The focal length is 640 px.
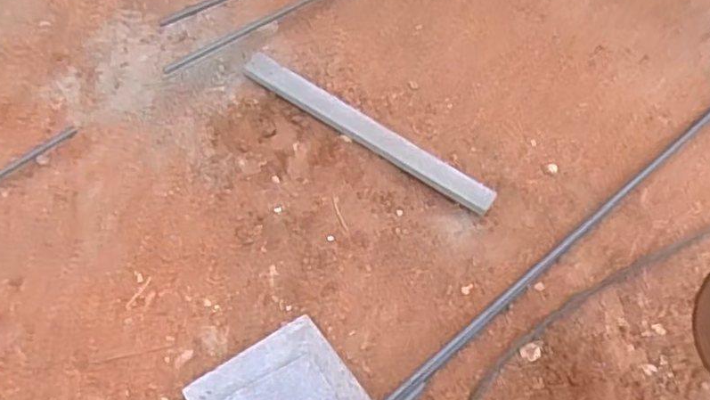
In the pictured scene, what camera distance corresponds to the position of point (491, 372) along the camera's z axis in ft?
1.899

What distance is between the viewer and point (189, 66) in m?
0.699

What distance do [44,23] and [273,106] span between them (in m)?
0.292

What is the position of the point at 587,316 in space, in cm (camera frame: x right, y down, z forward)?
(22.0, 11.1, 62.5)

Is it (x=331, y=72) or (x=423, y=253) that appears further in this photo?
(x=331, y=72)

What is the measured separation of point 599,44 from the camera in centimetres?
79.7

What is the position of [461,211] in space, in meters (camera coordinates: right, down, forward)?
(0.107, 0.012, 0.659)

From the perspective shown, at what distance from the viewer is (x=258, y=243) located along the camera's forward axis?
0.616 m

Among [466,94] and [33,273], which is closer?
[33,273]

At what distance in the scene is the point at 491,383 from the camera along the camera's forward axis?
1.881ft

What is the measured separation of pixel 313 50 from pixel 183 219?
0.823 feet

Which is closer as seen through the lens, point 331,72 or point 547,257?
point 547,257

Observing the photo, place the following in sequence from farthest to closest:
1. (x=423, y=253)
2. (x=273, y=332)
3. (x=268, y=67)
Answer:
(x=268, y=67) > (x=423, y=253) > (x=273, y=332)

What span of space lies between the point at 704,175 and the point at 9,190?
724 millimetres

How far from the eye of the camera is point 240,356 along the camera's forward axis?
54.8 cm

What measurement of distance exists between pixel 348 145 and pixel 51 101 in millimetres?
326

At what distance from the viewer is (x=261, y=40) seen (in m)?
0.734

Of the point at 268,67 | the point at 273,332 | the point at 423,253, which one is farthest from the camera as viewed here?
the point at 268,67

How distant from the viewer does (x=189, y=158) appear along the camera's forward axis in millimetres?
657

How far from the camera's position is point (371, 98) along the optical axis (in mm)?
710

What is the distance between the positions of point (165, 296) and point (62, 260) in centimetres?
10.2

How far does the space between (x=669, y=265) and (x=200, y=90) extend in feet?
1.722

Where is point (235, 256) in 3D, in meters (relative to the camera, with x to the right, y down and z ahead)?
(-0.114, 0.054, 0.609)
